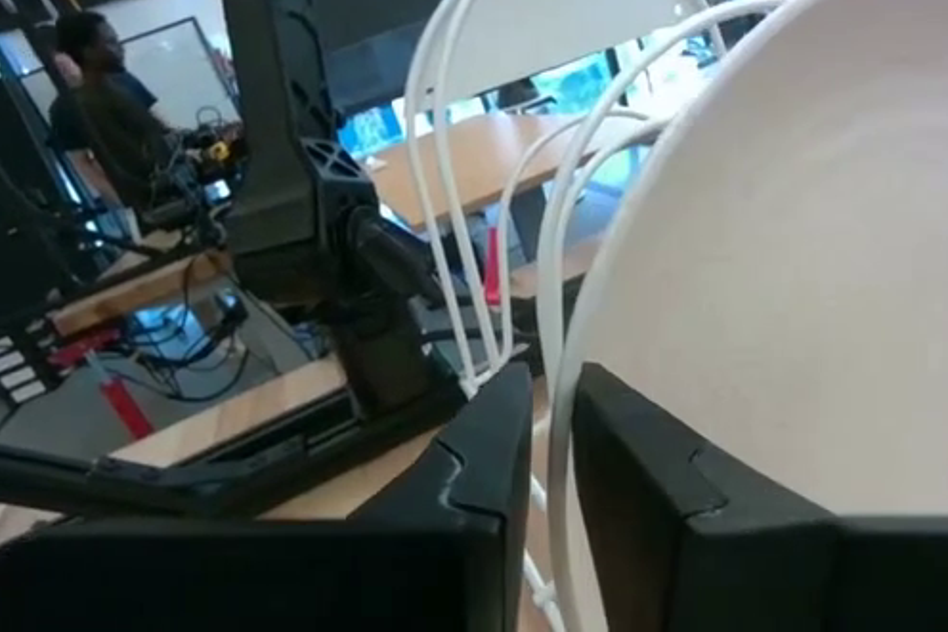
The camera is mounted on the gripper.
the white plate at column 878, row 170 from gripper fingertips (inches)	4.0
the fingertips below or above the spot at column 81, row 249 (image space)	below
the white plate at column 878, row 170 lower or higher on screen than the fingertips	higher
